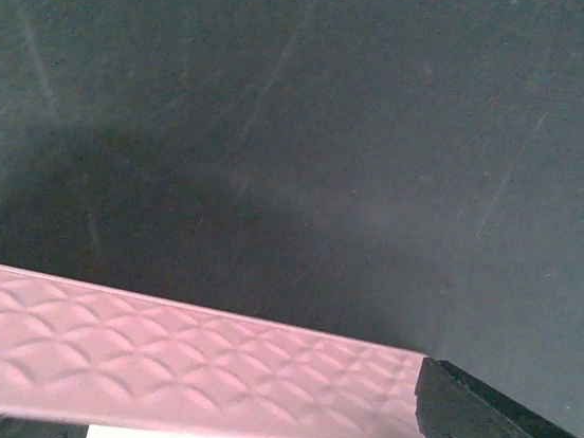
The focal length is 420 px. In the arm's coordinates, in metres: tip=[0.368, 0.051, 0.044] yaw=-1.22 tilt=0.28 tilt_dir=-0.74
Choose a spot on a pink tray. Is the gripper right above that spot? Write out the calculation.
Pink tray: pixel (6, 340)
Where the gripper would land: (253, 384)
Offset right in the image ≈ -0.050 m
Offset up in the image ≈ 0.016 m
Image right, in the arm's axes = (cos(yaw), sin(yaw)) = (cos(-1.22), sin(-1.22)) = (0.344, -0.939)
Image up, in the arm's axes = (-sin(yaw), cos(yaw)) = (0.939, 0.344)
Move = offset right * image right + offset up * image up = -0.050 * (0.344, -0.939) + 0.016 * (0.939, 0.344) = (-0.002, 0.052) m
Target = tip + move = (0.368, 0.051) + (-0.002, 0.052) = (0.366, 0.103) m
Length of the move = sqrt((-0.002)^2 + 0.052^2) = 0.052 m
Lined up (within 0.02 m)? 0.052 >= 0.02, so no
